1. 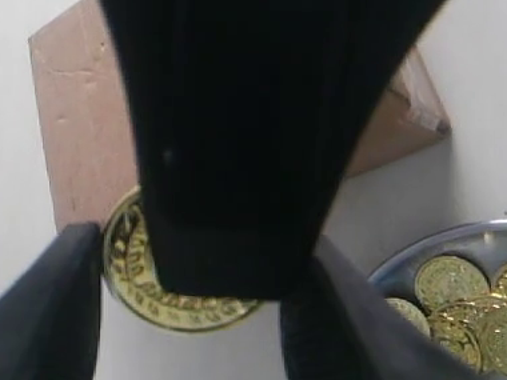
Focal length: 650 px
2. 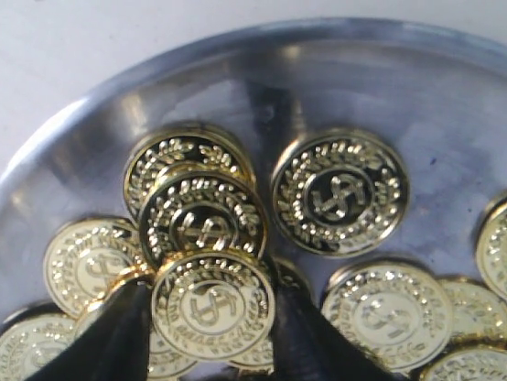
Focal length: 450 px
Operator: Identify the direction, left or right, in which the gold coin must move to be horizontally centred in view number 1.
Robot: Left.
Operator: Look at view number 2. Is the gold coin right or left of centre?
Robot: Right.
